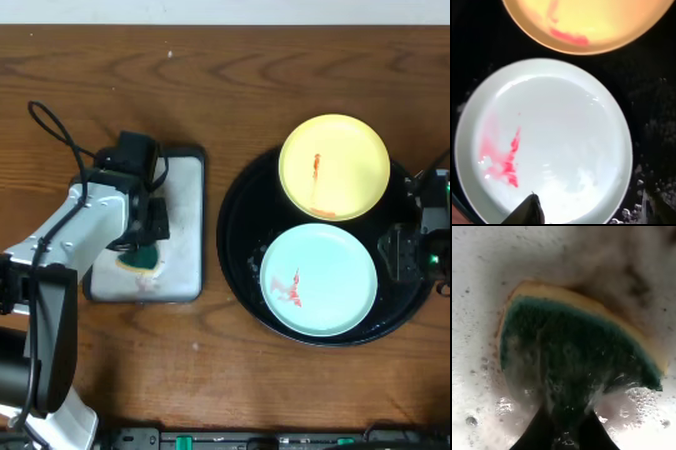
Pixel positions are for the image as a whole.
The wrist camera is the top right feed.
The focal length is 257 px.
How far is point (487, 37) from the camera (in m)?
0.28
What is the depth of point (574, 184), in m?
0.26
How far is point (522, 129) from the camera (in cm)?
26.9
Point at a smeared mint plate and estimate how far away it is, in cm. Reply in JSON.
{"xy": [544, 143], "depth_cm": 26.4}
